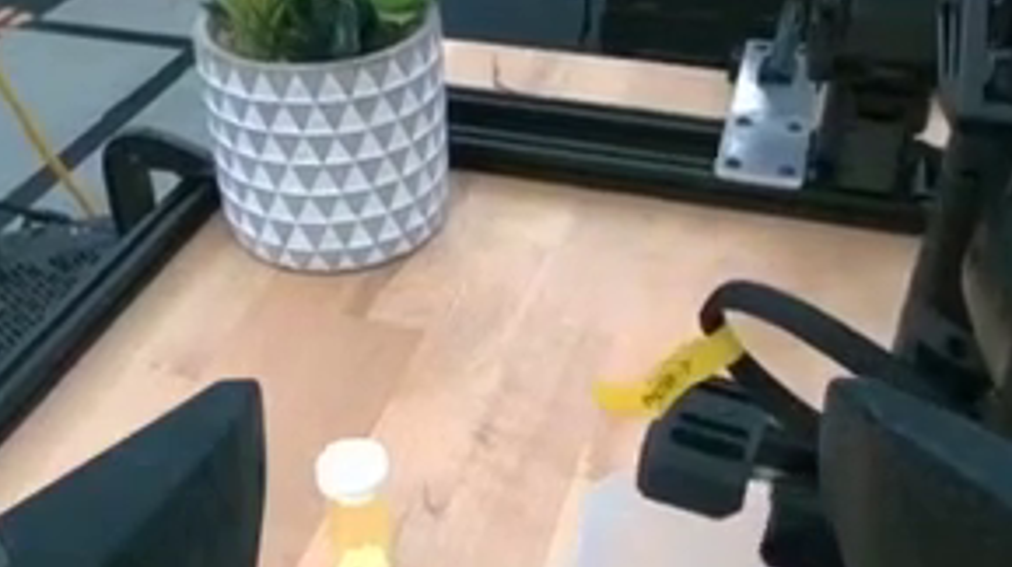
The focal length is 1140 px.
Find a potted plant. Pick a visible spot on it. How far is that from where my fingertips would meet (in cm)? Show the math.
Where the fingertips would meet: pixel (551, 435), depth ≈ 11.0 cm
Potted plant: pixel (316, 33), depth ≈ 55.3 cm
Ahead = object depth - fingertip depth = 55.3 - 11.0 = 44.3 cm
Right of the fingertips ≈ -7.3 cm
Down from the fingertips ≈ -11.9 cm
Distance = sqrt(ahead^2 + right^2 + down^2) = sqrt(44.3^2 + (-7.3)^2 + (-11.9)^2) = 46.4 cm
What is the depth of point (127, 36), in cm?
294.3
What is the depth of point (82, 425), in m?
0.523
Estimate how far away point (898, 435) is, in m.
0.091
